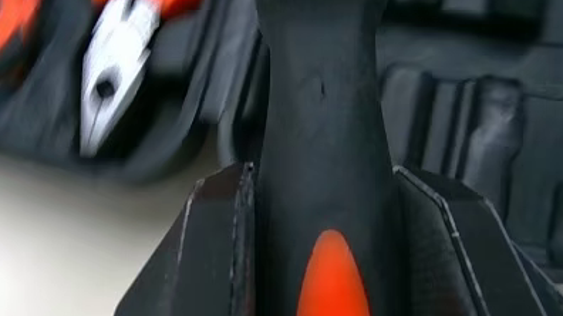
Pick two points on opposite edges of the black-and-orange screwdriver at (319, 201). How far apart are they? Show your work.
Actual size ≈ 2.2 cm
Edges: (256, 201), (398, 201)
Size in the image = 398 - 256 = 142 px
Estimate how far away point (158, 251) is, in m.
0.07
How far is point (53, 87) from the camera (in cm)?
19.3
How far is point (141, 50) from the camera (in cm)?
18.5
